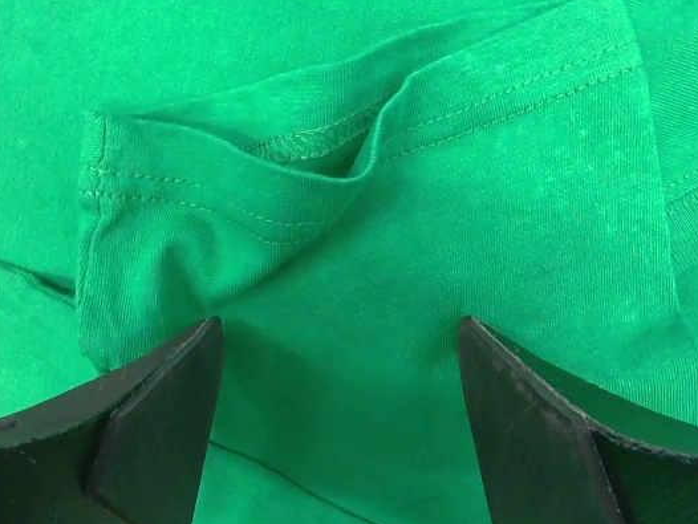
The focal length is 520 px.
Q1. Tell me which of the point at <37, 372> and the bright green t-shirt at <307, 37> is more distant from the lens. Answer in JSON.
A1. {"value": "point at <37, 372>"}

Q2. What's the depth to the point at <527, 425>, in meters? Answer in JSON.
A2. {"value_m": 0.094}

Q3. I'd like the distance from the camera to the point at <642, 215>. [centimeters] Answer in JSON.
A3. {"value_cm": 13.7}

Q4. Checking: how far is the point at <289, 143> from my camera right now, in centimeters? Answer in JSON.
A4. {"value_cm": 14.1}

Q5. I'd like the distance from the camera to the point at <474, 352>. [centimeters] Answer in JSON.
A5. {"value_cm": 13.1}

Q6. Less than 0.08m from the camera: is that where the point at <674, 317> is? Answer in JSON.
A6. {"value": false}

